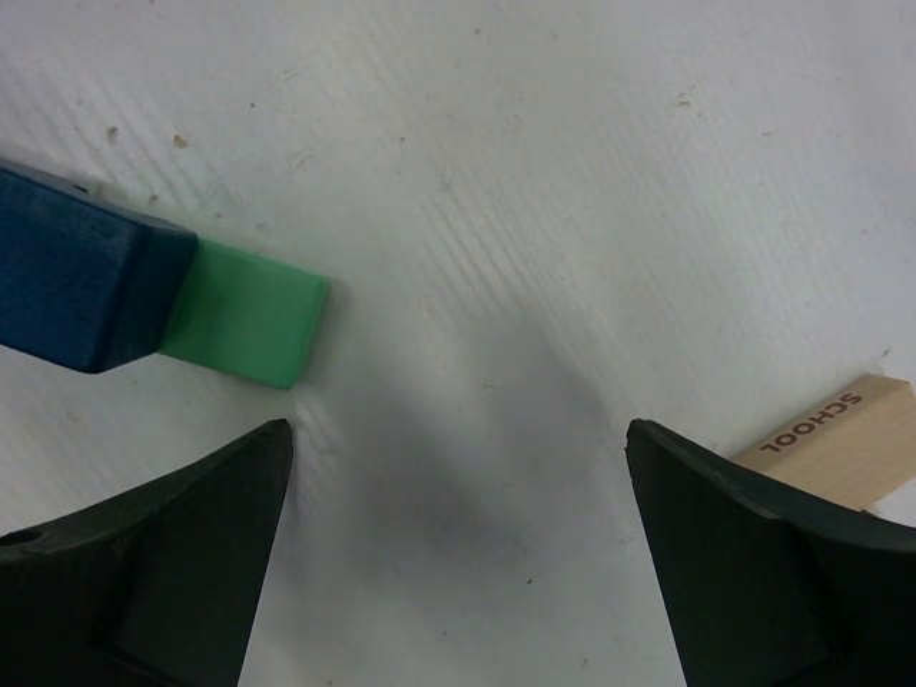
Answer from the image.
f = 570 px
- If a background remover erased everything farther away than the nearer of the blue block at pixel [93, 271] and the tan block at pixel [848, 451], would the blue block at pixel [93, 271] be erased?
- no
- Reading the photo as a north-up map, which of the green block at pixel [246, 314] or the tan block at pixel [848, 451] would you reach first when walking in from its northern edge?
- the green block
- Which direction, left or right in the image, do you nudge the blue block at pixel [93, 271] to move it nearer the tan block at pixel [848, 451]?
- right
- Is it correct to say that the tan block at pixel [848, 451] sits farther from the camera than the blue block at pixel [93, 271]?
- yes
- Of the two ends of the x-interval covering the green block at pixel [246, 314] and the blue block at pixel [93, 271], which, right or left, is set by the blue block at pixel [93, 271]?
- left
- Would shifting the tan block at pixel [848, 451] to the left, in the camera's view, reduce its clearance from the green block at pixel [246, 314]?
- yes
